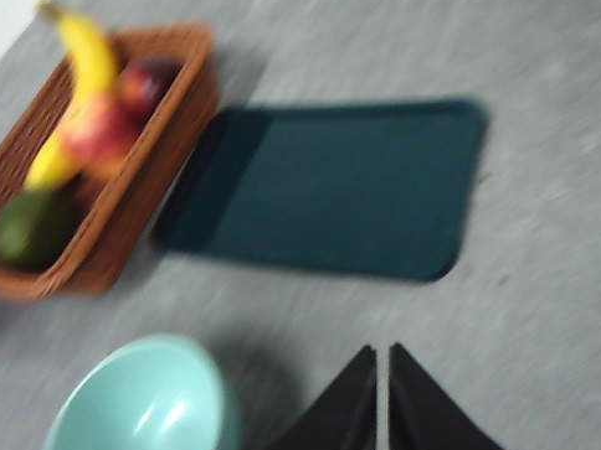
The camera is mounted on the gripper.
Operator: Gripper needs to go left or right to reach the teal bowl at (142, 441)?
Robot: left
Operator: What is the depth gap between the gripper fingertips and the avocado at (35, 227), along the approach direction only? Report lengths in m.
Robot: 0.328
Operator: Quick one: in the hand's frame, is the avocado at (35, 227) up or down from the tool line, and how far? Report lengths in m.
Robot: down: 0.094
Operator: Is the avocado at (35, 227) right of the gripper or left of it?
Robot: left
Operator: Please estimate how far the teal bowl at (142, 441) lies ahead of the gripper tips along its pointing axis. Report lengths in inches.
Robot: 7.5
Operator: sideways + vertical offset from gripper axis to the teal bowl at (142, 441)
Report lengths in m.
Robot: left: 0.157, then down: 0.193
